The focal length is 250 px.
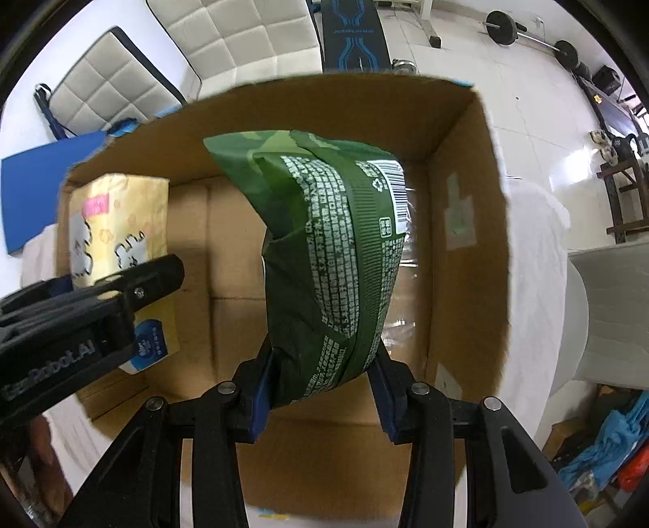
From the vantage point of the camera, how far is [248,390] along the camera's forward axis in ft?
0.243

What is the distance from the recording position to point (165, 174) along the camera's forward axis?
17.4cm

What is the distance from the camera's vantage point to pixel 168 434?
0.175 ft

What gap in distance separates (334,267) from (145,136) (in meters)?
0.147

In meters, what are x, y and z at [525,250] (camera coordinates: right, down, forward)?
(0.197, -0.024, 0.184)

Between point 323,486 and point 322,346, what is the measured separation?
14.7cm

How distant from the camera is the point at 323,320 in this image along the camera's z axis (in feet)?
0.226

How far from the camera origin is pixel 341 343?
7.3 centimetres

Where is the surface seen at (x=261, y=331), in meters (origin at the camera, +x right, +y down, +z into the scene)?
(-0.053, 0.048, 0.207)

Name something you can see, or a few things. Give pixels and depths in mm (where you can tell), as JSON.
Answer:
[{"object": "tissue pack", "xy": [117, 228]}, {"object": "green snack bag", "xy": [332, 260], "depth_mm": 61}, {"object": "grey chair", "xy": [612, 309]}]

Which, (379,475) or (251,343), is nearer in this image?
(379,475)

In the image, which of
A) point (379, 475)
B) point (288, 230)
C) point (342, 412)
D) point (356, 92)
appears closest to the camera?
point (288, 230)

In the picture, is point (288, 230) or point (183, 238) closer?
point (288, 230)

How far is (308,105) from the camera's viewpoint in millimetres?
106

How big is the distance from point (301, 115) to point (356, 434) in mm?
244

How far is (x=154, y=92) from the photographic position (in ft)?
1.530

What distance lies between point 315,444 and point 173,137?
25.5 centimetres

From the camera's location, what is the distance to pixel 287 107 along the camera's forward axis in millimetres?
107
